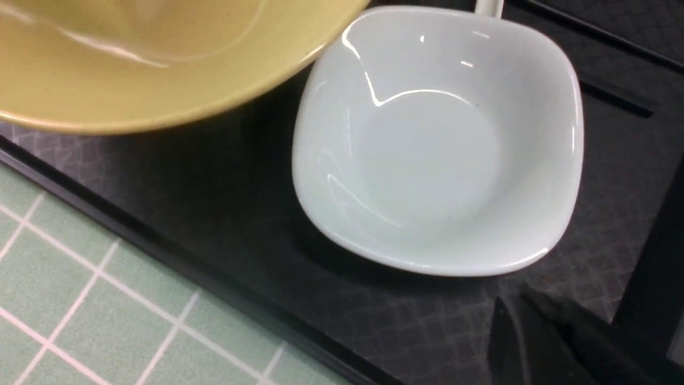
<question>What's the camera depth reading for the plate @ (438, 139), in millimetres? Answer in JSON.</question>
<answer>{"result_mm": 241}</answer>
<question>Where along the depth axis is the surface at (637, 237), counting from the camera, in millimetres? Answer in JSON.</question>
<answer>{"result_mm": 230}</answer>
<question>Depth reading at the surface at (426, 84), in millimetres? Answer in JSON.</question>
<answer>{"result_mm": 245}</answer>
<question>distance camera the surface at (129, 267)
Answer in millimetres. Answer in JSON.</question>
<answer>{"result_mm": 234}</answer>
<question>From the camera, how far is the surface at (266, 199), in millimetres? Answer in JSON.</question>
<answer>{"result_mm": 242}</answer>
